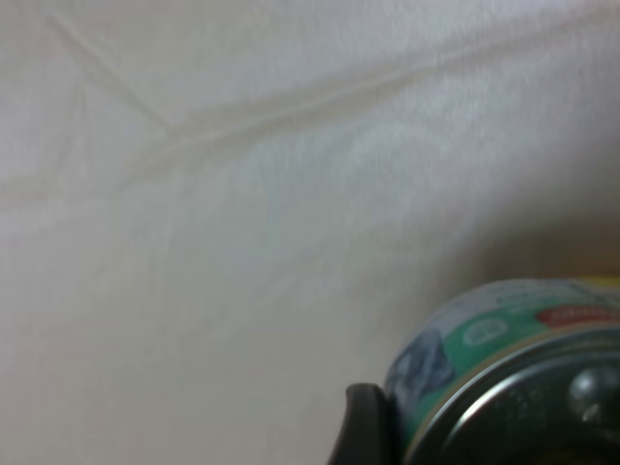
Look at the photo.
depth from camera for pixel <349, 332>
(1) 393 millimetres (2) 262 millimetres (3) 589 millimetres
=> (2)
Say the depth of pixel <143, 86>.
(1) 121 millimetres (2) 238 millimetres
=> (2)
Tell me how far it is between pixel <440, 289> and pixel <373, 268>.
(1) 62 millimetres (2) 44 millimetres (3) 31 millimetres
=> (3)
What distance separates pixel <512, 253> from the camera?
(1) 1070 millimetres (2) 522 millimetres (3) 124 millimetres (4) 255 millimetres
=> (4)
